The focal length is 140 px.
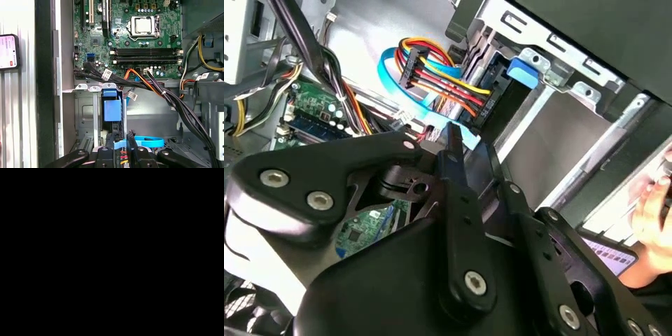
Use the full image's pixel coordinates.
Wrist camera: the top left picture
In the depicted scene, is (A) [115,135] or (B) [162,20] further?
(B) [162,20]

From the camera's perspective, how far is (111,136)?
0.160 metres

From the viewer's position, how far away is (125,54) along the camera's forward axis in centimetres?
30.3

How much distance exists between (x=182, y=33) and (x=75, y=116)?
32.1 centimetres

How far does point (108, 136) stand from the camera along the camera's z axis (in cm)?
16.2

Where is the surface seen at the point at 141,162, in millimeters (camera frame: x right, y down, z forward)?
(19, 49, 89)

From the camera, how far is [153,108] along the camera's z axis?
334 mm

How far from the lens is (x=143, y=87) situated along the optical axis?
263mm

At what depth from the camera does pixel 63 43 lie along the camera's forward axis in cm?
23.3

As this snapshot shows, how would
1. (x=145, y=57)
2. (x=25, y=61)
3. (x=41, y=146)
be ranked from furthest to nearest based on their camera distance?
1. (x=25, y=61)
2. (x=145, y=57)
3. (x=41, y=146)

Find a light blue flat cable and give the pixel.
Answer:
[148,141]

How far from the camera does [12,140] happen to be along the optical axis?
32.8 cm

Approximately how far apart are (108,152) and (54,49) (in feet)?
0.408

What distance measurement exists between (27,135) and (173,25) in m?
0.431

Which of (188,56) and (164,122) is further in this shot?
(164,122)

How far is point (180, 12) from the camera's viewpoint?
31.8 cm

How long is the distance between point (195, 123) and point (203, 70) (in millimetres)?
137

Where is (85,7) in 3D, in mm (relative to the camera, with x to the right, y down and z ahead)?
(-59, -175, 308)
